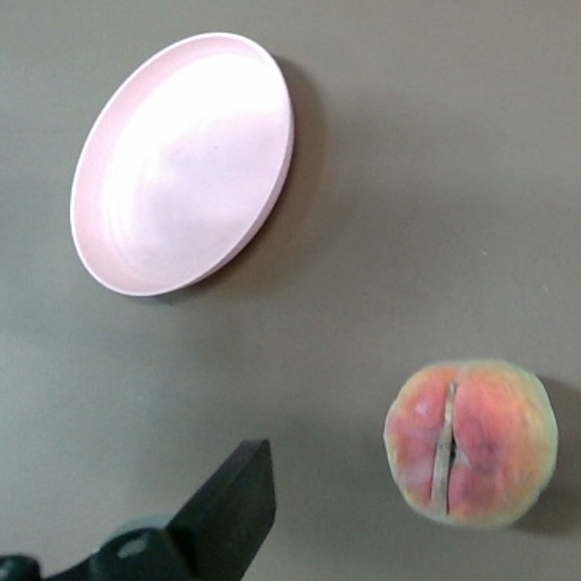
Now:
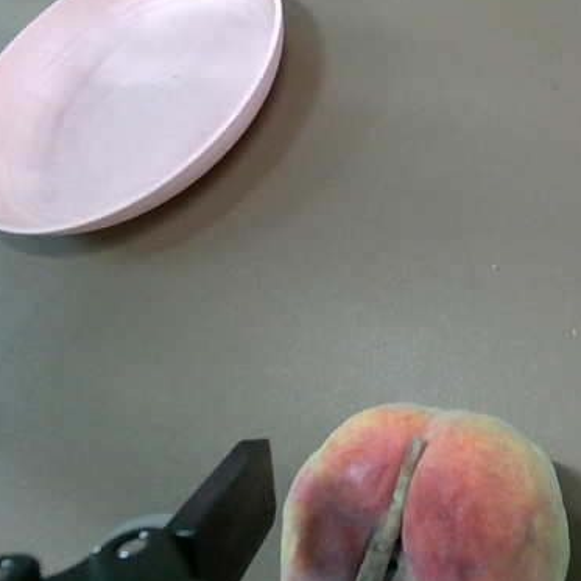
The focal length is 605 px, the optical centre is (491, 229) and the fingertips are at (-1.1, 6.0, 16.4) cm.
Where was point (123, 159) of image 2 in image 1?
[201, 221]
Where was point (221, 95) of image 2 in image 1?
[259, 157]
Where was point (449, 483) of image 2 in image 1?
[473, 404]
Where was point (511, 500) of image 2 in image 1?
[511, 407]
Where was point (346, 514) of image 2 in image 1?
[420, 432]
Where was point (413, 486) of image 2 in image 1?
[455, 410]
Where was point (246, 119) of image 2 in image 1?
[284, 173]
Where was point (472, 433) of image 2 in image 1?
[482, 374]
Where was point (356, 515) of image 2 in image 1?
[426, 432]
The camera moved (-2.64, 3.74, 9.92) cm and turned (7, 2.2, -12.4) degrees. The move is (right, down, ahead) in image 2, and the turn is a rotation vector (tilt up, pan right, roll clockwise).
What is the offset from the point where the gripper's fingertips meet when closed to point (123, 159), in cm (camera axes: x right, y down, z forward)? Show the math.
Match in image 1: (201, 221)
Lens distortion: small
Corrected for the turn = (201, 221) rotated by (-7, -2.2, 12.4) degrees = (173, 229)
Parallax in y = 229 − 159 = 70 px
Pixels from centre = 229 − 229 = 0 px
Depth = (focal length × move down − pixels from centre × move ahead) ÷ parallax = (605 × 3.74 − 0 × 9.92) ÷ 70 = (2262.7 − 0) ÷ 70 = 2262.7 ÷ 70 = 32.3 cm
Right of the camera ≈ -19.9 cm
Down from the camera ≈ -3.8 cm
Offset = (right, down, depth) − fingertips = (-19.9, -3.8, 32.3) − (-1.1, 6.0, 16.4) = (-18.8, -9.8, 15.9) cm
Would the fingertips close on that exact spot? no
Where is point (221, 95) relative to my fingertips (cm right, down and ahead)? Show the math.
Match in image 1: (259, 157)
Lens distortion: small
Corrected for the turn = (259, 157) rotated by (-7, -2.2, 12.4) degrees = (248, 179)
Parallax in y = 179 − 95 = 84 px
Pixels from centre = 179 − 229 = -50 px
Depth = (focal length × move down − pixels from centre × move ahead) ÷ parallax = (605 × 3.74 − (-50) × 9.92) ÷ 84 = (2262.7 − (-496)) ÷ 84 = 2758.7 ÷ 84 = 32.8 cm
Right of the camera ≈ -14.8 cm
Down from the camera ≈ -7.4 cm
Offset = (right, down, depth) − fingertips = (-14.8, -7.4, 32.8) − (-1.1, 6.0, 16.4) = (-13.7, -13.4, 16.4) cm
Would the fingertips close on that exact spot? no
